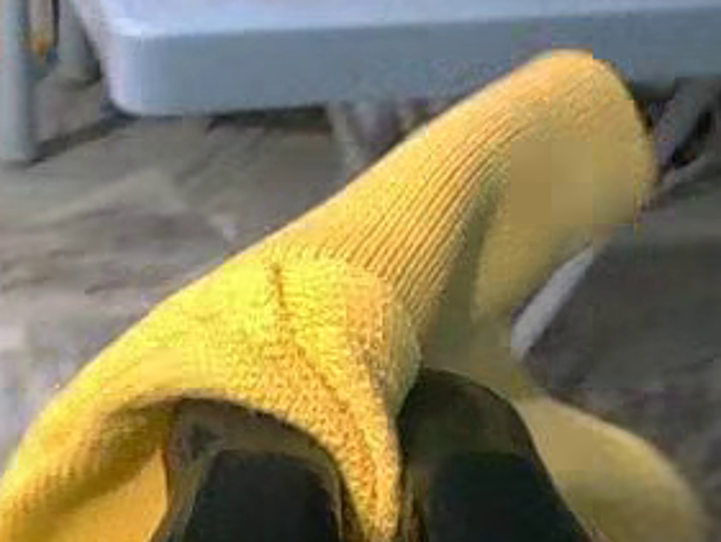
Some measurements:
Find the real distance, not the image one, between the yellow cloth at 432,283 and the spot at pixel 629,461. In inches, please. 2.2in
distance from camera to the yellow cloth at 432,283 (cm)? 9.7cm
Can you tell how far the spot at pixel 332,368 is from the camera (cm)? 7.7cm
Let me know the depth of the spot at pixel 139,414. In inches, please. 3.5in
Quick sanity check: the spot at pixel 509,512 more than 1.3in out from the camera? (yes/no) Yes
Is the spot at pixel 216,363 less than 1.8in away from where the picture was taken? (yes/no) No
